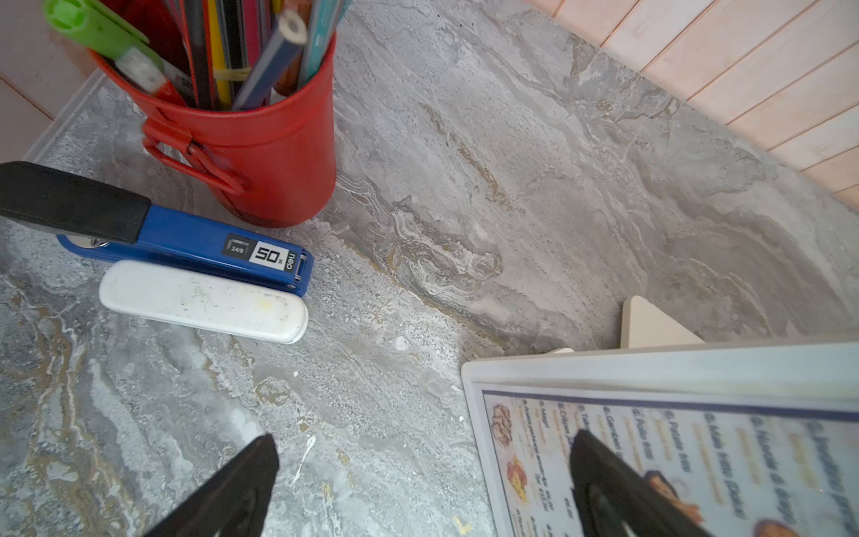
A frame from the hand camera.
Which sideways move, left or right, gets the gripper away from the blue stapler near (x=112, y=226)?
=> Right
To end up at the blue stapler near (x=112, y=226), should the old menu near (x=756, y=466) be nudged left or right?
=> Left
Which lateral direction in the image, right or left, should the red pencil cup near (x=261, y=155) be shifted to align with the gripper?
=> Right
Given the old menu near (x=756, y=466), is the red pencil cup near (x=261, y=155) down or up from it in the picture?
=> Up
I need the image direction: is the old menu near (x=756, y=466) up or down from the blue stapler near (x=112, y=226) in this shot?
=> Down
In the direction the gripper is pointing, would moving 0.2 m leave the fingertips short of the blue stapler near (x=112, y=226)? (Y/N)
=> N
